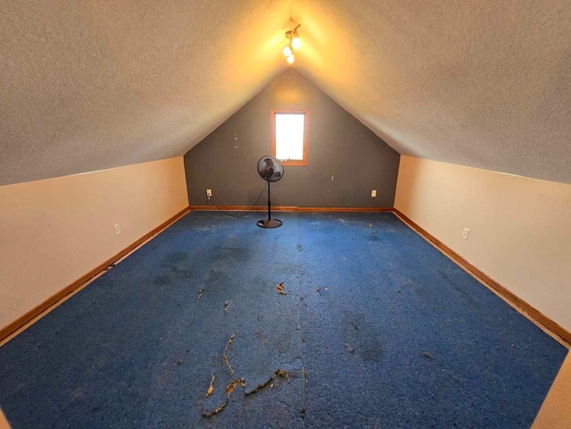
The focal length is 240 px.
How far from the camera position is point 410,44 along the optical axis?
126 cm

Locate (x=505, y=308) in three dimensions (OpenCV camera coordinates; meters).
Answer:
(1.74, 0.74, 1.86)

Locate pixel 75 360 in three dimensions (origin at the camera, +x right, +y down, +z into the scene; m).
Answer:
(-1.25, 0.87, 1.40)

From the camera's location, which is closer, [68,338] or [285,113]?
[68,338]

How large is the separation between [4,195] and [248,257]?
1898mm

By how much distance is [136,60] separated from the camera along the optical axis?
47.4 inches

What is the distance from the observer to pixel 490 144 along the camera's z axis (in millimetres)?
1690

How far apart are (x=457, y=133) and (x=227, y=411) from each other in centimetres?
240

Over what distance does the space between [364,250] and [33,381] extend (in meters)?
2.81

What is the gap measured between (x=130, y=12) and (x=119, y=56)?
24cm

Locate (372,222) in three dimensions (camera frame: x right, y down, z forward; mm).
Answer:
(1375, 134, 3729)

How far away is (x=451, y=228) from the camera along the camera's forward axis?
2717mm

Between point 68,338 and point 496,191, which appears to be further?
point 496,191

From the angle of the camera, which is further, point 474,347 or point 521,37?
point 474,347

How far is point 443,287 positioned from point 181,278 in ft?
7.94

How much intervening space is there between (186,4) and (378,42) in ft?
3.60

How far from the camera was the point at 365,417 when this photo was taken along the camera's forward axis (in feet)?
3.75

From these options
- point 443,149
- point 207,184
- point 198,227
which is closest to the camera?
point 443,149

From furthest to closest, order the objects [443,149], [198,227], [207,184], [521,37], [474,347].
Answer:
1. [207,184]
2. [198,227]
3. [443,149]
4. [474,347]
5. [521,37]

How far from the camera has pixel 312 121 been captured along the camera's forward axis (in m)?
3.90

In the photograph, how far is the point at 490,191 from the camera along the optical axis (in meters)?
2.19

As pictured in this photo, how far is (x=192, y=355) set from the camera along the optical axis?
146 centimetres

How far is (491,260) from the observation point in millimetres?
2166
